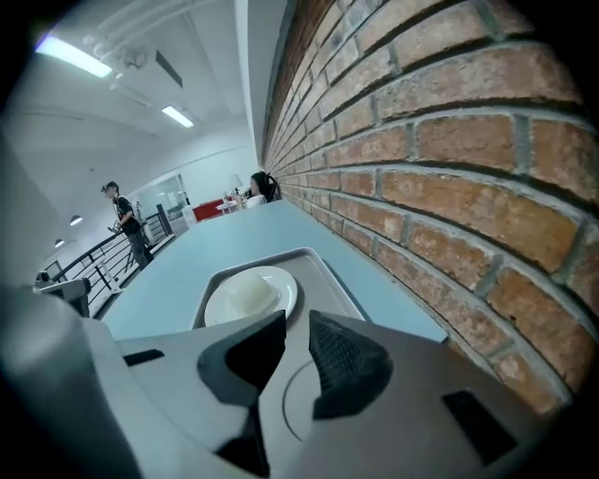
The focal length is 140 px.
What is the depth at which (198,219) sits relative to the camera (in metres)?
3.081

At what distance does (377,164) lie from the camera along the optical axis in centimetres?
18.9

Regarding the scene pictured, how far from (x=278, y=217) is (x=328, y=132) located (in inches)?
17.37

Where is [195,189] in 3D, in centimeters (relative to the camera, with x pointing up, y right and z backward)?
(144.1, -287.0, -322.1)

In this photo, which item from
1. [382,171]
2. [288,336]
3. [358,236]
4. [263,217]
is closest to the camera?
[288,336]

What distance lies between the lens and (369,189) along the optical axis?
0.226 m

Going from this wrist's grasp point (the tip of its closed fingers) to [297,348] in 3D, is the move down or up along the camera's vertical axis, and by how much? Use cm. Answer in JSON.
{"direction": "down", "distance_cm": 6.7}

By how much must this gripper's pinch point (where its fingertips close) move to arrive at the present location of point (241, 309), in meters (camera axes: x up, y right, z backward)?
(-0.049, -0.081, -0.087)

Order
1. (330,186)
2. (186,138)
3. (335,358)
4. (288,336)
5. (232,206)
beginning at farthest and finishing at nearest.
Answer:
1. (186,138)
2. (232,206)
3. (330,186)
4. (288,336)
5. (335,358)

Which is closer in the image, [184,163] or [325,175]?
[325,175]

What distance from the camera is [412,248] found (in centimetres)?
17.0

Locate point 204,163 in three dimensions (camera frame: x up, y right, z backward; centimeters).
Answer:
(208.0, -251.6, -302.7)

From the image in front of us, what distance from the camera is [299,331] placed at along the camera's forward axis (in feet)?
0.515

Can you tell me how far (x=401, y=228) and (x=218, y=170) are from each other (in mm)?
4245

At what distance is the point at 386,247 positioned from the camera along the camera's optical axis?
8.83 inches

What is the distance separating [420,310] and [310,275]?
18.3 centimetres

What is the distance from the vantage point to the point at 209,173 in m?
3.169

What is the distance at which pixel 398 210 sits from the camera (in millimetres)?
180

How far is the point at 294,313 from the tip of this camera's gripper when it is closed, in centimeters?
8.9

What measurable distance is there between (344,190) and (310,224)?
220 millimetres

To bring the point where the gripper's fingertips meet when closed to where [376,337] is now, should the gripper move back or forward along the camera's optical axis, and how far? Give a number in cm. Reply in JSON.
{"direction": "back", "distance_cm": 4.4}

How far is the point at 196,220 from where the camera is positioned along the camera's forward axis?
122.52 inches

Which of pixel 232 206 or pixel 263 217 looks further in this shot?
pixel 232 206

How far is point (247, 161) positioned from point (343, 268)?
4.068 metres

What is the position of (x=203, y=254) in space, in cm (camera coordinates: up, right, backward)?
(-4.5, -32.9, -42.7)

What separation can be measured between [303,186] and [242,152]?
369.7 centimetres

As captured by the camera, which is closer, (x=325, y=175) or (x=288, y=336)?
(x=288, y=336)
